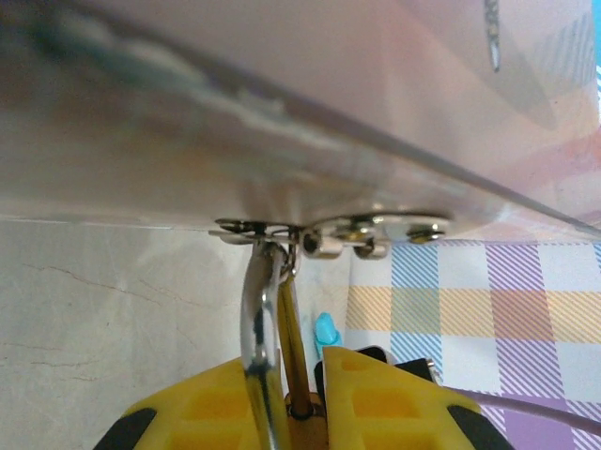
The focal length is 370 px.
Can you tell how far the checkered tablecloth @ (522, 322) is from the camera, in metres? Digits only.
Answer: 0.631
